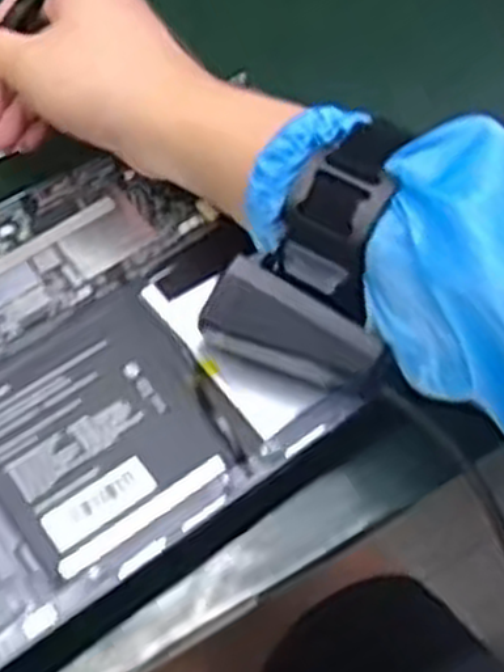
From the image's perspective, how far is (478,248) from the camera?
360mm

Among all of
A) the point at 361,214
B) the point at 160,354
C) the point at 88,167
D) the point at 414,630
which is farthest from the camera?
the point at 414,630

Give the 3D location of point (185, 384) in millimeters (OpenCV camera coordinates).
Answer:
(-27, 19, 422)

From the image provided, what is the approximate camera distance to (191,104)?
16.77 inches

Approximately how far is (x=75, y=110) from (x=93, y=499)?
16.1 centimetres

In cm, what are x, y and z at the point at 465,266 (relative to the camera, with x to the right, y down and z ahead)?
(7.2, -2.4, 36.1)

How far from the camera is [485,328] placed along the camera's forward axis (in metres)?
0.37

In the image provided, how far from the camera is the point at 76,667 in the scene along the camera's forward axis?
39.4 centimetres

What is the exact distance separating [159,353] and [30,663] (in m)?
0.13

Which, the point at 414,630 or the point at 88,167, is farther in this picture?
the point at 414,630

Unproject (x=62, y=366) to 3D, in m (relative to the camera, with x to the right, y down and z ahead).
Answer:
(-0.078, 0.012, 0.422)

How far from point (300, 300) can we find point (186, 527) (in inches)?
3.72

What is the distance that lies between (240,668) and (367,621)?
91 mm

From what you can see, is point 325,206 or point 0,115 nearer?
point 325,206

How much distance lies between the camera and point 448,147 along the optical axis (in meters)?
0.38

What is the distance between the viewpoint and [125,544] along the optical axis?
1.271 ft

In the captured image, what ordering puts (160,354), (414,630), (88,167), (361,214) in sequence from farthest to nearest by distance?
(414,630)
(88,167)
(160,354)
(361,214)

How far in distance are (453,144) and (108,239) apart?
15.6 cm

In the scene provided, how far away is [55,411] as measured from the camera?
411mm

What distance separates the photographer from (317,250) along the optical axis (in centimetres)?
40.8

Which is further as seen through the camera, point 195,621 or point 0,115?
point 0,115

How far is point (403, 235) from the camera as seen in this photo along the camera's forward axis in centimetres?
38.2

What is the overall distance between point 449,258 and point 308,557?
134mm
